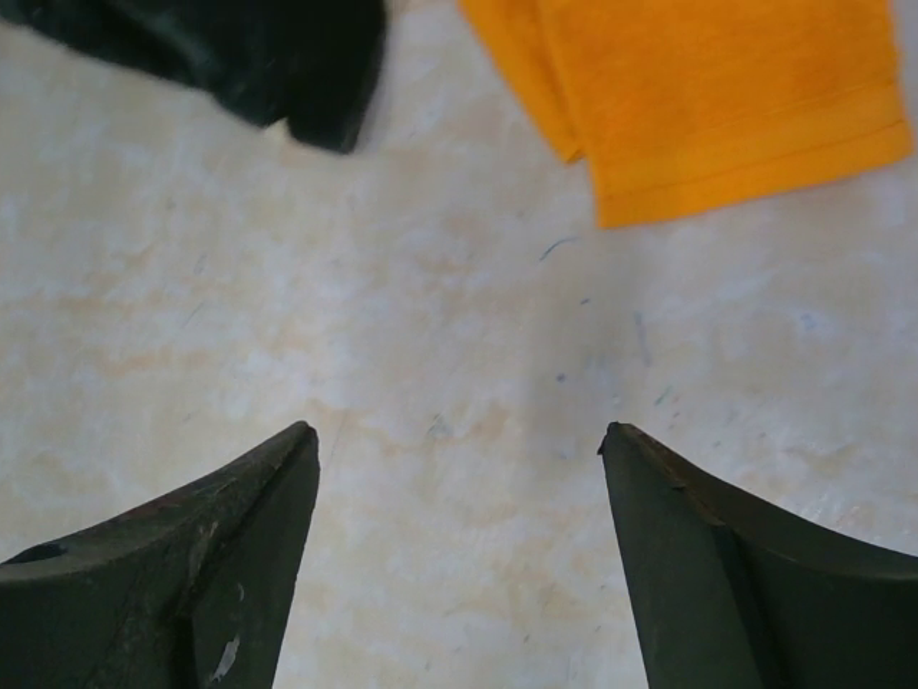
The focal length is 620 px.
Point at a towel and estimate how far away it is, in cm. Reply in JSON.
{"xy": [723, 101], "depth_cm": 24.2}
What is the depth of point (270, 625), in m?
0.11
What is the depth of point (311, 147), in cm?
30.7
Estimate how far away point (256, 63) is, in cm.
26.7
